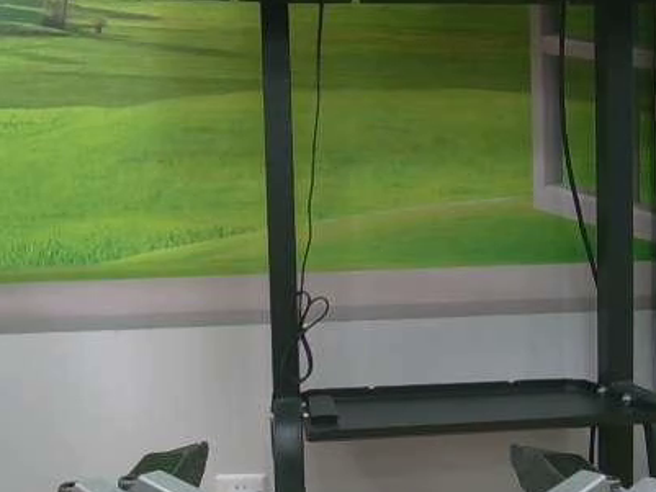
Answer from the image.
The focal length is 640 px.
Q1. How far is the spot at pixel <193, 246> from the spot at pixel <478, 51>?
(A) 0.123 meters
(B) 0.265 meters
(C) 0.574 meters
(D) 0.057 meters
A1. C

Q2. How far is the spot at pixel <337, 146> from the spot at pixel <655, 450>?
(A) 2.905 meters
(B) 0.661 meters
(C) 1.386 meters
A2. B

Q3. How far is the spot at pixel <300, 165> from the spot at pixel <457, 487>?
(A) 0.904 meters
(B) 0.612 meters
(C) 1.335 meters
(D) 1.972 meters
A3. B

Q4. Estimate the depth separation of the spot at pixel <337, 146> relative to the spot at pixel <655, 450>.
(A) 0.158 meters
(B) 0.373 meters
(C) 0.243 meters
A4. C

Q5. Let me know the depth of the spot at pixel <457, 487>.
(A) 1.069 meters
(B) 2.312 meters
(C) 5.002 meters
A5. A

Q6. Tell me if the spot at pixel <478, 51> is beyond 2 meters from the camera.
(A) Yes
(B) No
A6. B

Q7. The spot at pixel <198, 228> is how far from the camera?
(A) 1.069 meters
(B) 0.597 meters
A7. A

